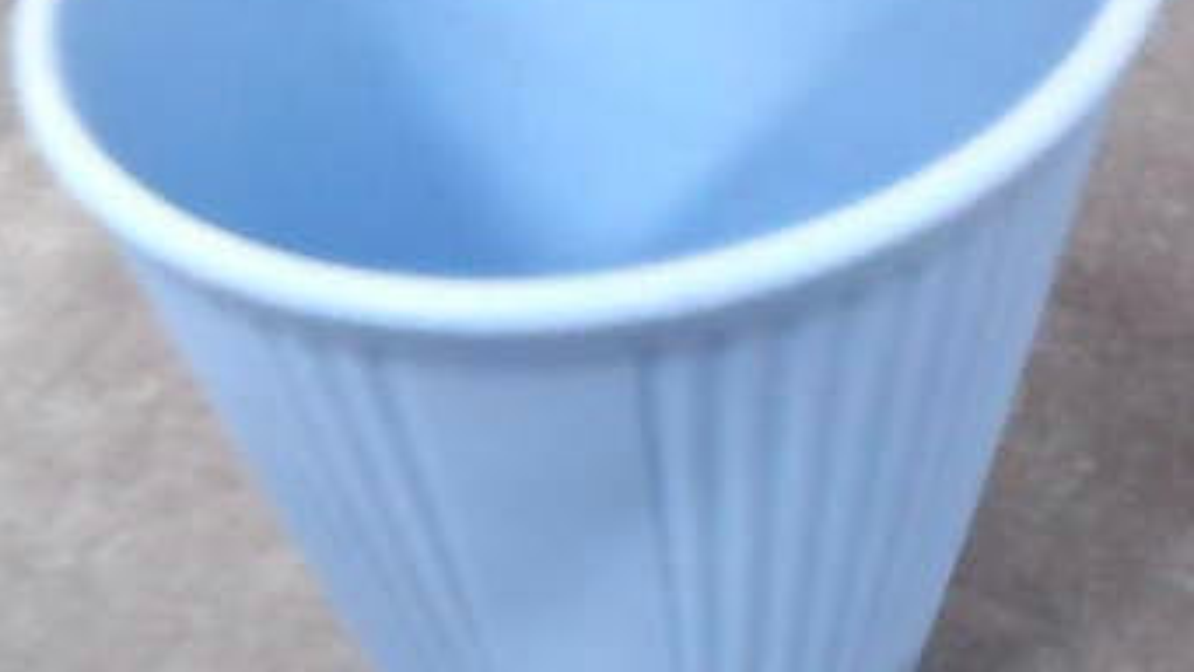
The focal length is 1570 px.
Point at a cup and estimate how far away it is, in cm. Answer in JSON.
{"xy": [575, 75], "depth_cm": 16.3}
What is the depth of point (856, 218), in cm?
8.9
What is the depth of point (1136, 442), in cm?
20.7
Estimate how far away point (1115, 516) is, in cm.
20.0
